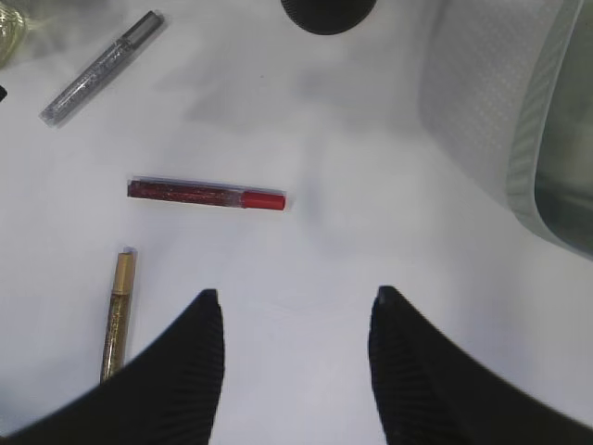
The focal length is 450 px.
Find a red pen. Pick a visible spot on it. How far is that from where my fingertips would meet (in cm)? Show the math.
Where the fingertips would meet: pixel (294, 301), depth ≈ 12.1 cm
Red pen: pixel (206, 194), depth ≈ 35.9 cm
Forward = object depth - fingertip depth = 35.9 - 12.1 = 23.8 cm
Right of the fingertips ≈ -7.2 cm
Down from the fingertips ≈ -3.5 cm
Total distance = √(forward² + right² + down²) = √(23.8² + (-7.2)² + (-3.5)²) = 25.1 cm
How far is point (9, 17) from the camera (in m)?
0.38
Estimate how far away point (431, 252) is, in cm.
34.1
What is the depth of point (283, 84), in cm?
36.0
